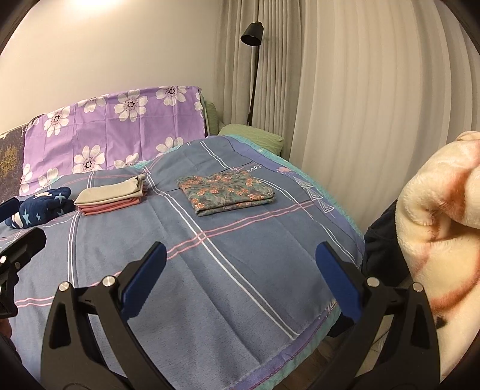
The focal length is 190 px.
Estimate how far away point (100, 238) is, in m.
0.329
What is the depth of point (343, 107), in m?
0.688
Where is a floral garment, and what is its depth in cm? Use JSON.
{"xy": [219, 193], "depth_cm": 46.6}
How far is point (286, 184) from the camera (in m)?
0.602
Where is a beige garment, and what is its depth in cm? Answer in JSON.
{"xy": [132, 187], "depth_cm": 46.6}
